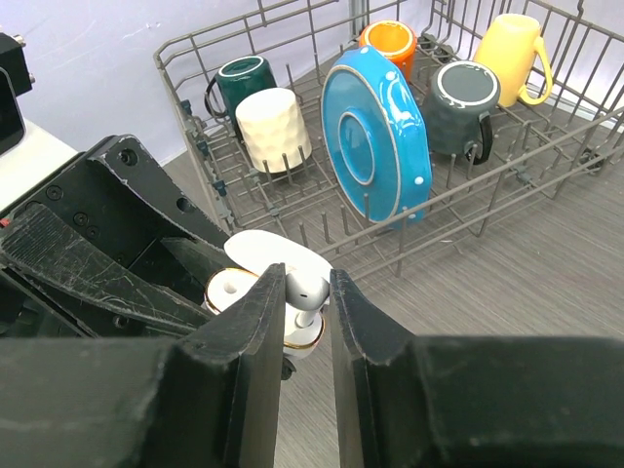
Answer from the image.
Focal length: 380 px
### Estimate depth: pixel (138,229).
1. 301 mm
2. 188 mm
2

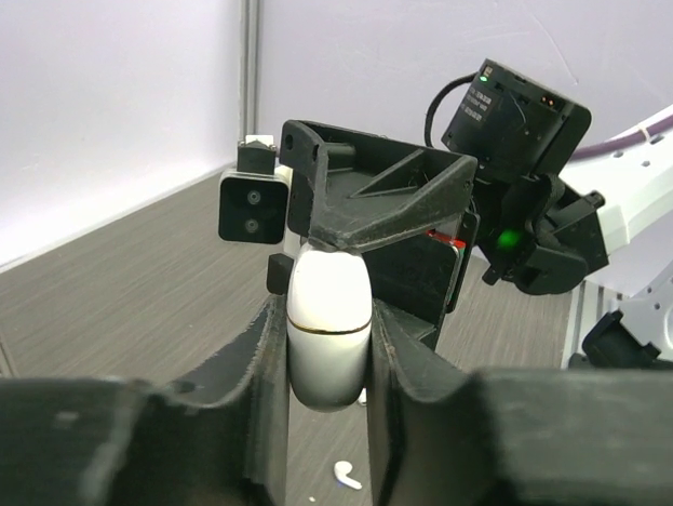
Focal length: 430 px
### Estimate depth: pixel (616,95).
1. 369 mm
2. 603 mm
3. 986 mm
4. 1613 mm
2

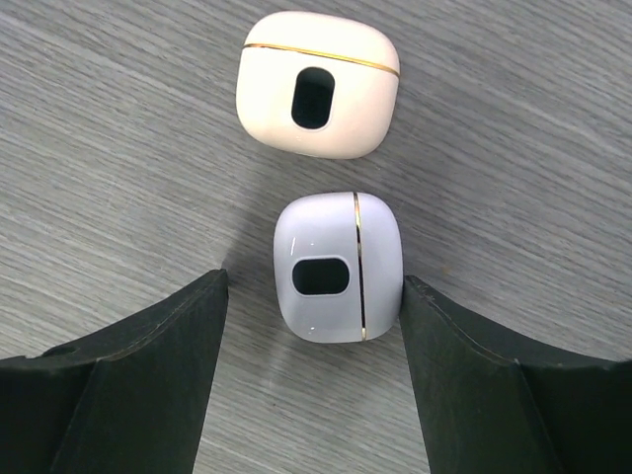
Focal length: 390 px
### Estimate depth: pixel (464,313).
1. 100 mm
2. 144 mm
1

